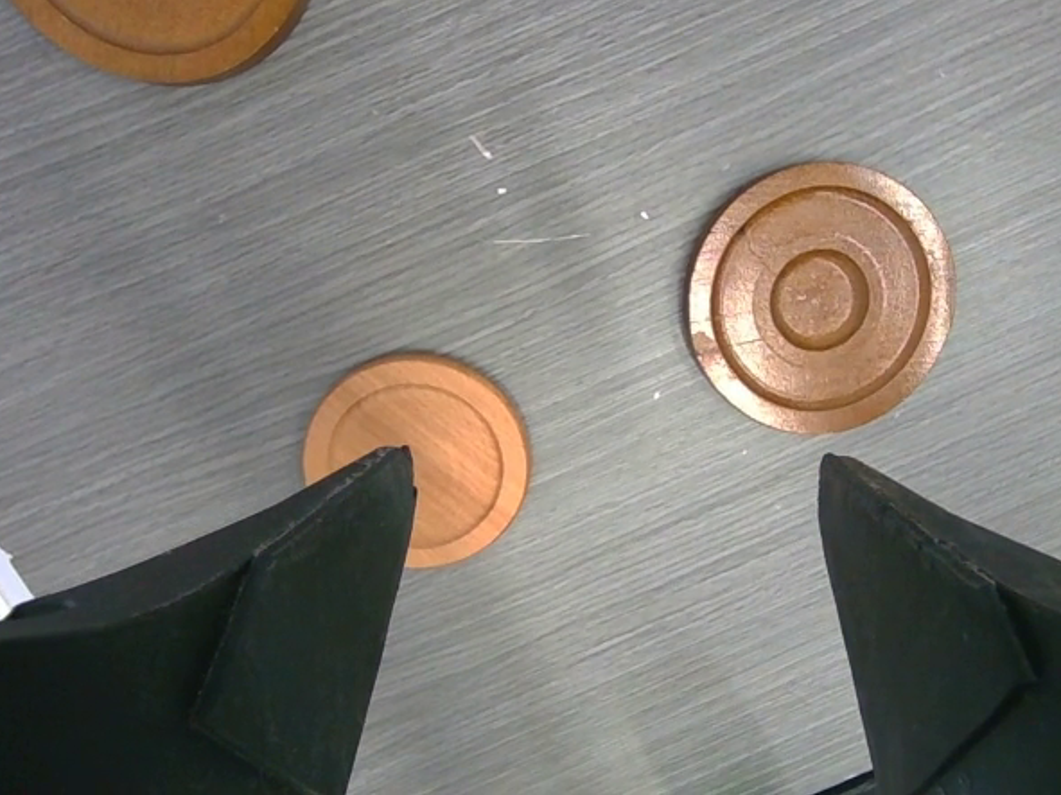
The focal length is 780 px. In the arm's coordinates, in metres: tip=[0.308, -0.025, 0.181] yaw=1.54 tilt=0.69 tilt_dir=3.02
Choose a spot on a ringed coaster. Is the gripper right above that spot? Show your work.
Ringed coaster: at (821, 293)
Where the gripper would land: (586, 340)
Error right in the picture ≈ 0.094 m
Error up in the picture ≈ 0.019 m
Picture right, in the arm's axes = (cos(yaw), sin(yaw)) = (cos(1.54), sin(1.54)) = (0.031, 1.000)
Picture up, in the arm's axes = (-sin(yaw), cos(yaw)) = (-1.000, 0.031)
Move = error right × picture right + error up × picture up = 0.094 × (0.031, 1.000) + 0.019 × (-1.000, 0.031) = (-0.016, 0.095) m
Goal = tip + move = (0.308, -0.025) + (-0.016, 0.095) = (0.292, 0.070) m
Distance to move = √((-0.016)² + 0.095²) = 0.096 m
Lined up (within 0.02 m)? 0.096 ≥ 0.02, so no
